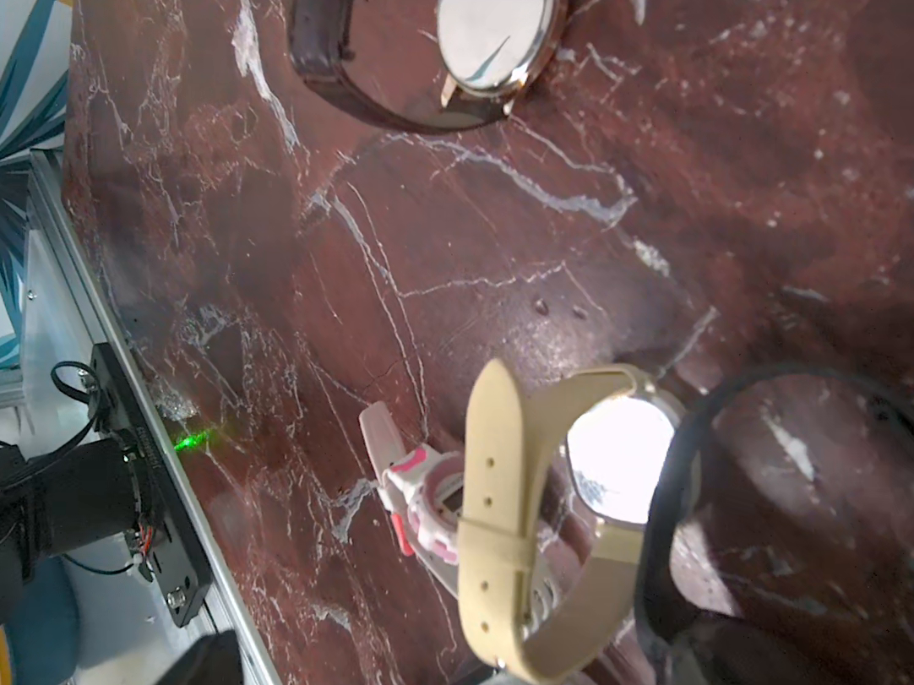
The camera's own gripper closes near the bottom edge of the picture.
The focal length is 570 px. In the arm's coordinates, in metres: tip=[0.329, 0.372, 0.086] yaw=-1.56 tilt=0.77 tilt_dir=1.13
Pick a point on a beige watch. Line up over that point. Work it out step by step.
Beige watch: at (517, 428)
Spot straight below the gripper: (490, 627)
Gap right in the image ≈ 0.000 m
Gap up in the image ≈ 0.034 m
Image right, in the arm's axes = (cos(yaw), sin(yaw)) = (cos(-1.56), sin(-1.56)) = (0.011, -1.000)
Image up, in the arm's axes = (-sin(yaw), cos(yaw)) = (1.000, 0.011)
Move = gap right × image right + gap up × image up = 0.000 × (0.011, -1.000) + 0.034 × (1.000, 0.011) = (0.034, 0.000) m
Target = tip + move = (0.329, 0.372) + (0.034, 0.000) = (0.363, 0.372) m
Distance to move = √(0.034² + 0.000²) = 0.034 m
Lined up already (within 0.02 m)? 0.034 ≥ 0.02, so no
